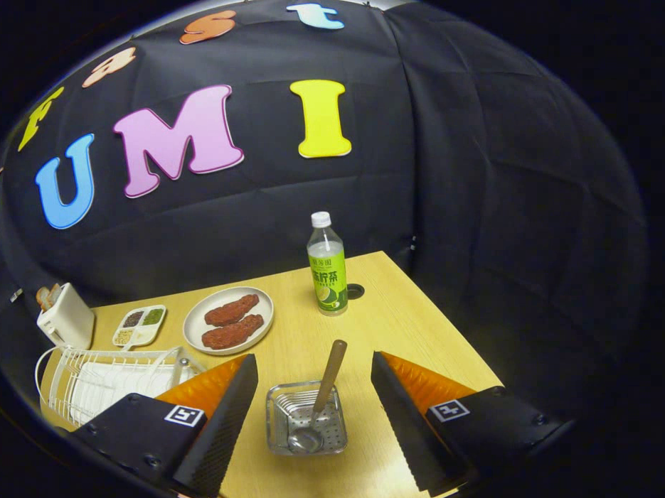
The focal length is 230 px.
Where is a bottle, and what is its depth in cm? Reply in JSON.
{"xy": [327, 266], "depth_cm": 36.3}
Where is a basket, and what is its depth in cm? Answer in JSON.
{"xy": [303, 418], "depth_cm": 22.1}
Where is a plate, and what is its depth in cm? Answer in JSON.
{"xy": [198, 327], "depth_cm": 42.7}
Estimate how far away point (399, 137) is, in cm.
61.0
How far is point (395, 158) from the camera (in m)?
0.649
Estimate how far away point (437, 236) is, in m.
0.725
